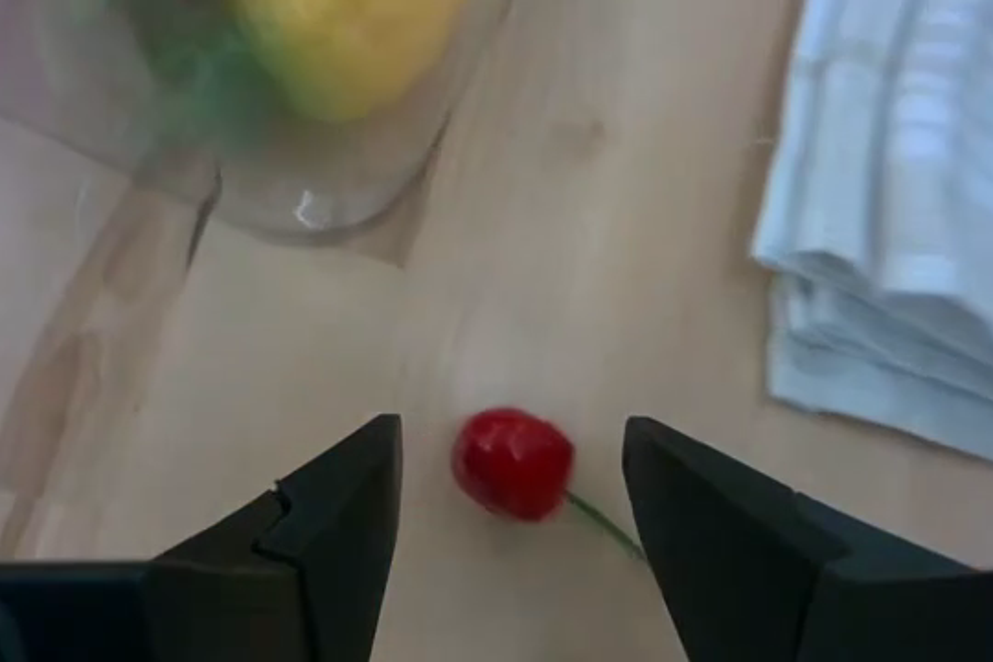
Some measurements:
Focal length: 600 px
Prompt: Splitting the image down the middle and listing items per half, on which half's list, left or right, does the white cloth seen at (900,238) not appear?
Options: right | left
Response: left

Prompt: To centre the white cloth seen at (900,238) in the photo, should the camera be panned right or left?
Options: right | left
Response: right

